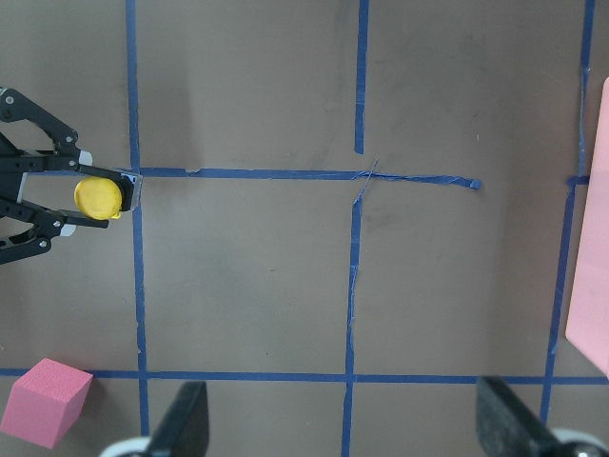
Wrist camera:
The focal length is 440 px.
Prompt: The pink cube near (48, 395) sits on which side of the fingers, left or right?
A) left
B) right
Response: A)

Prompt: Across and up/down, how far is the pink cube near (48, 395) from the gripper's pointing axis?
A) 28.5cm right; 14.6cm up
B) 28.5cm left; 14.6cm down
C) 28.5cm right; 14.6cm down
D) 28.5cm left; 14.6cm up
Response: B)

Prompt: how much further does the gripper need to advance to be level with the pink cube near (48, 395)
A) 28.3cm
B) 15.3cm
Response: A)

